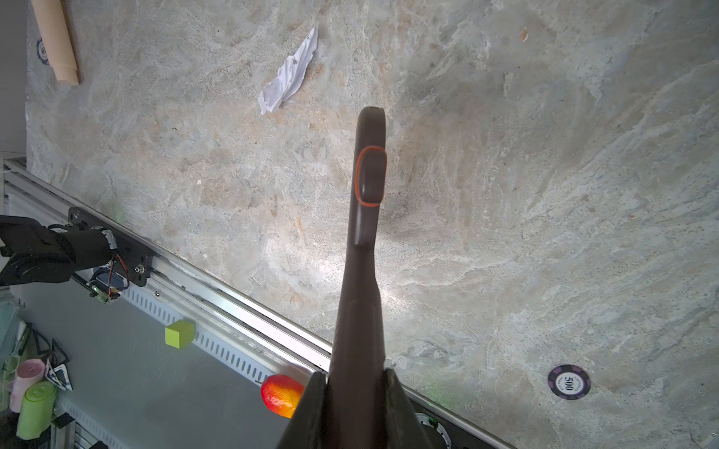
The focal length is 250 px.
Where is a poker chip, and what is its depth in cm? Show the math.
Position in the image: (569, 382)
Edge pixels: (569, 364), (569, 399)
Span in the image = 399 - 364 = 35 px
Actual span ≈ 4.0 cm
Depth = focal length * actual span / span in the image = 250 * 4.0 / 35 = 28.6 cm
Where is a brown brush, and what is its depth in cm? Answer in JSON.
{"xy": [369, 175], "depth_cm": 12.9}
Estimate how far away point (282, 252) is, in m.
0.37
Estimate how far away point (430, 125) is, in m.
0.29
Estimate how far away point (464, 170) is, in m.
0.29
